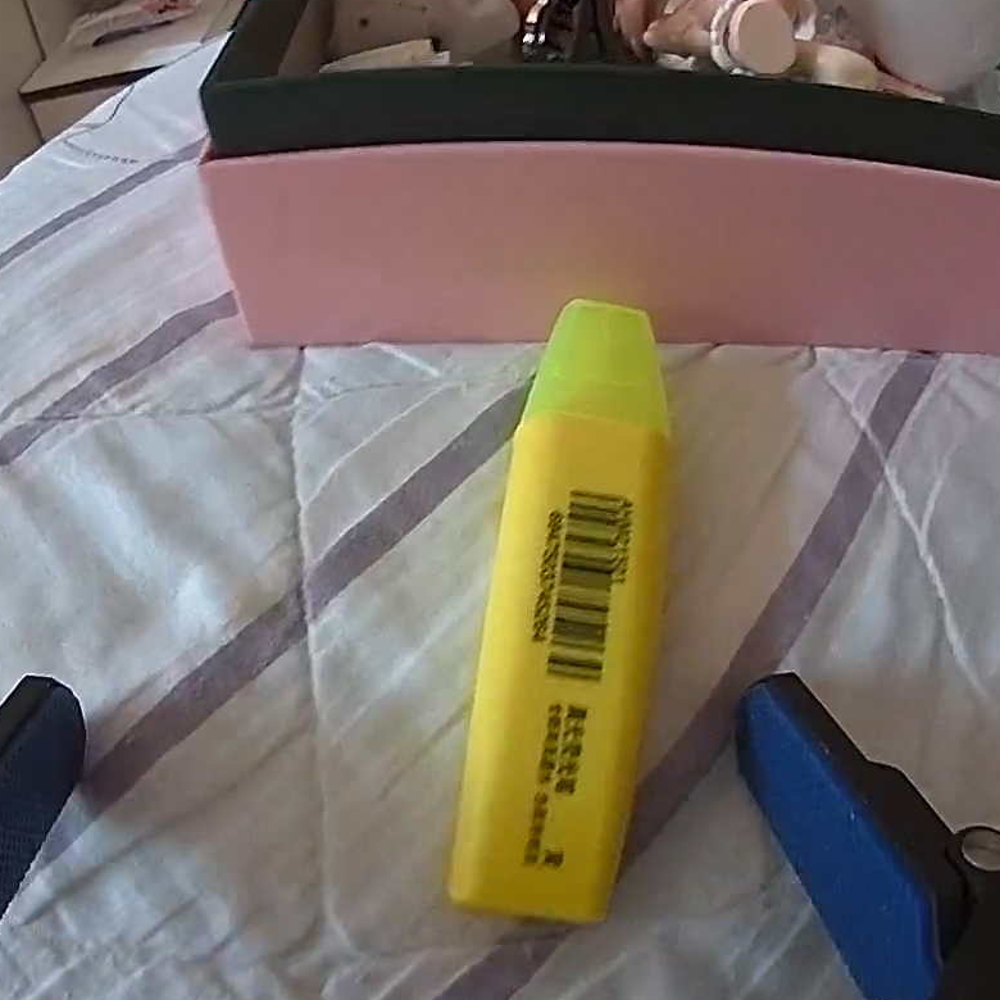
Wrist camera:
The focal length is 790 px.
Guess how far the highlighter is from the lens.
Around 10.4 centimeters.
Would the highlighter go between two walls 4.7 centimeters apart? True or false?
True.
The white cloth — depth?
Around 12.6 centimeters.
